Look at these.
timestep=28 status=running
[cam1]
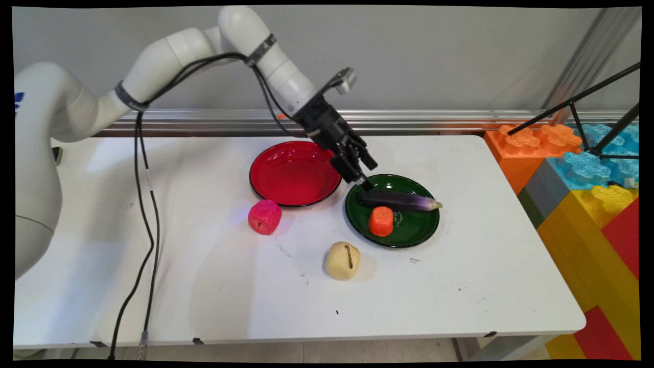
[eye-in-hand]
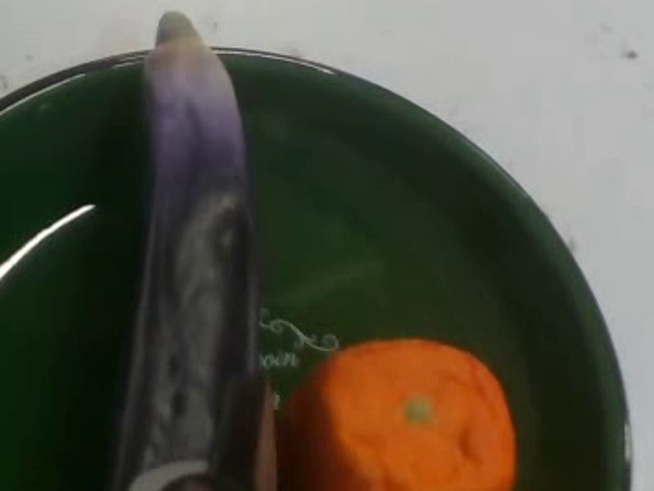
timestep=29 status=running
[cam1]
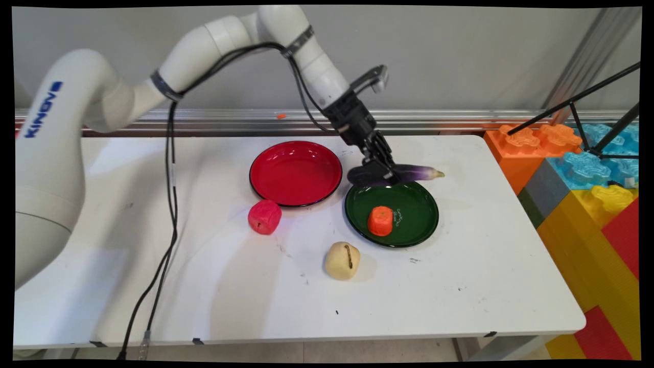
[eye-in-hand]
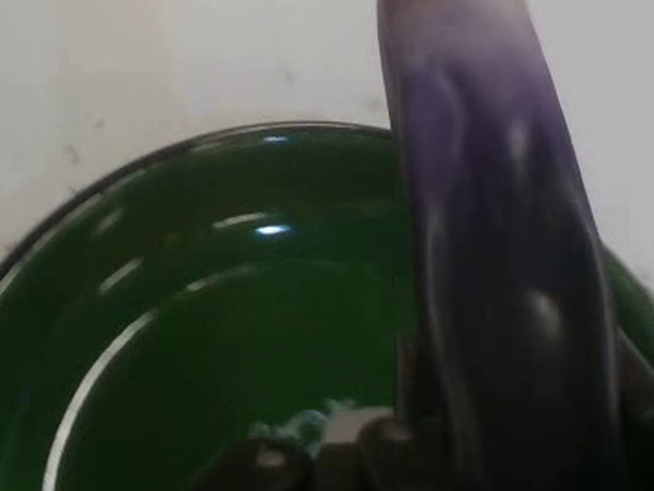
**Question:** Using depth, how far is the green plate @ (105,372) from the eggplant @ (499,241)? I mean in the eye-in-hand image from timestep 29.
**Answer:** Approx. 7.5 inches.

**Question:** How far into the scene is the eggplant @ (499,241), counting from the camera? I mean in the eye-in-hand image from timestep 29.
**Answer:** Approx. 6.4 inches.

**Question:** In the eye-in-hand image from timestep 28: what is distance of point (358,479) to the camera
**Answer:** Approx. 11.2 inches.

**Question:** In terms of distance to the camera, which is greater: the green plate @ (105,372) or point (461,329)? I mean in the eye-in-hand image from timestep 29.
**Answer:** The green plate @ (105,372).

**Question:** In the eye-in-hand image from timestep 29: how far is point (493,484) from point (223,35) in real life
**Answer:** Approx. 10.6 inches.

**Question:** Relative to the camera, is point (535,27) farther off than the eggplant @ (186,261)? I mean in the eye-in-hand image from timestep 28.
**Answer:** Yes.

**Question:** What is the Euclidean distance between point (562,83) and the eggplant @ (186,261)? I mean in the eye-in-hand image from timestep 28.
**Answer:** Approx. 8.0 inches.

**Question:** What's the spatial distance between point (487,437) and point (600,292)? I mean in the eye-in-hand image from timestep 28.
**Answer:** Approx. 4.6 inches.

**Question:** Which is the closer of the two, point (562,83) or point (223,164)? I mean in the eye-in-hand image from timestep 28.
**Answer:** Point (223,164).

